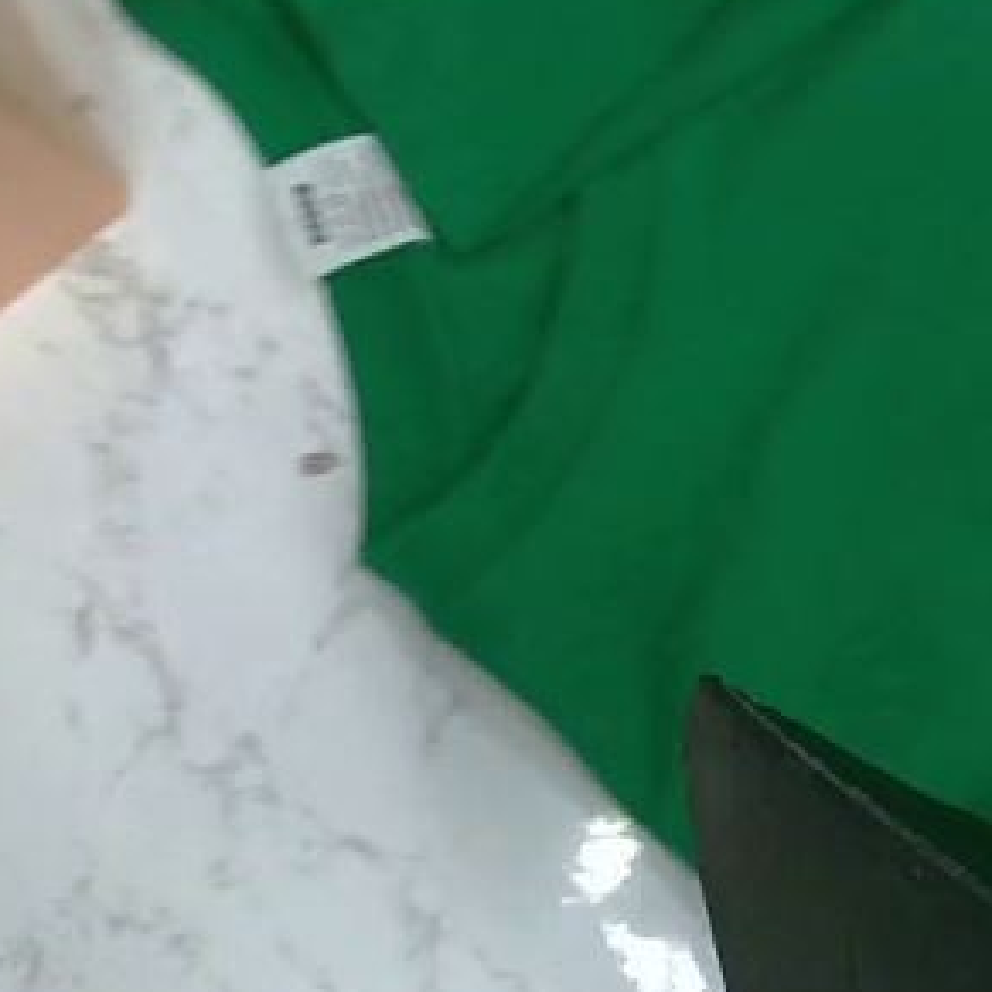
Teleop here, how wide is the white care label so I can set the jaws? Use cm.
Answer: Roughly 2.8 centimetres.
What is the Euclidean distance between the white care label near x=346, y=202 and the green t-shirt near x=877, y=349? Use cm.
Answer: I get 12.2 centimetres.
